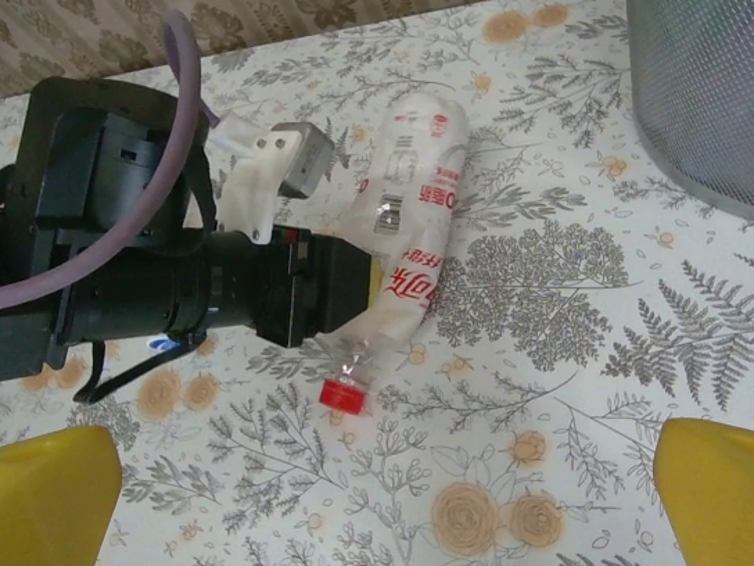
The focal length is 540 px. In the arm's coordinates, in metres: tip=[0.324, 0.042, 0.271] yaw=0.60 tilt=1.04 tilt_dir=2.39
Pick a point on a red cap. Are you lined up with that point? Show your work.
Red cap: pixel (341, 397)
Where the gripper would land if lowered straight down: (544, 537)
Gap right in the picture ~ -0.113 m
Gap up in the picture ~ 0.085 m
Picture right, in the arm's axes = (cos(yaw), sin(yaw)) = (cos(0.60), sin(0.60)) = (0.825, 0.565)
Picture up, in the arm's axes = (-sin(yaw), cos(yaw)) = (-0.565, 0.825)
Move = gap right * picture right + gap up * picture up = -0.113 * (0.825, 0.565) + 0.085 * (-0.565, 0.825) = (-0.141, 0.006) m
Goal = tip + move = (0.324, 0.042) + (-0.141, 0.006) = (0.183, 0.048) m
Length of the move = sqrt((-0.141)**2 + 0.006**2) = 0.141 m
Lined up (within 0.02 m)? 0.141 >= 0.02, so no
